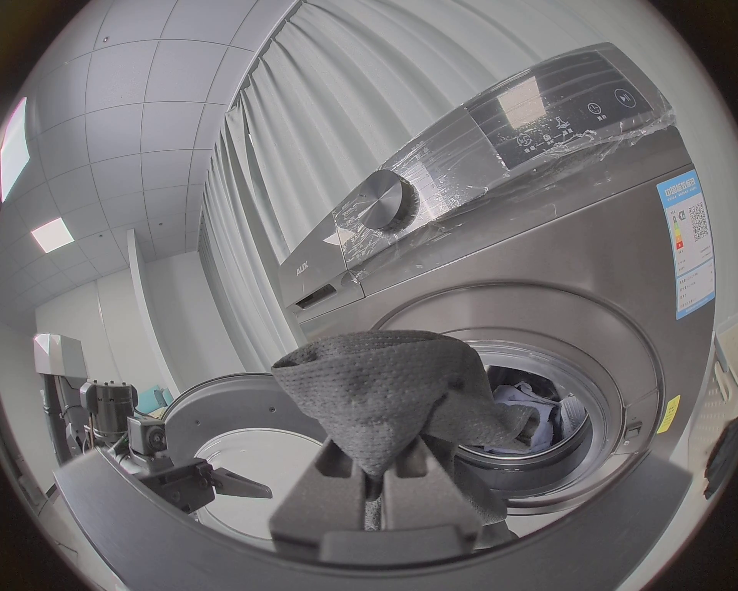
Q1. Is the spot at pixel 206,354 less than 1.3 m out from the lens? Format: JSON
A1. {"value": false}

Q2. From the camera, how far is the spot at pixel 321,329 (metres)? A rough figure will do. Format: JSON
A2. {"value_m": 0.3}

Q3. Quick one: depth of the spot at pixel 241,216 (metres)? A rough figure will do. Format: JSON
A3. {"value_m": 1.4}

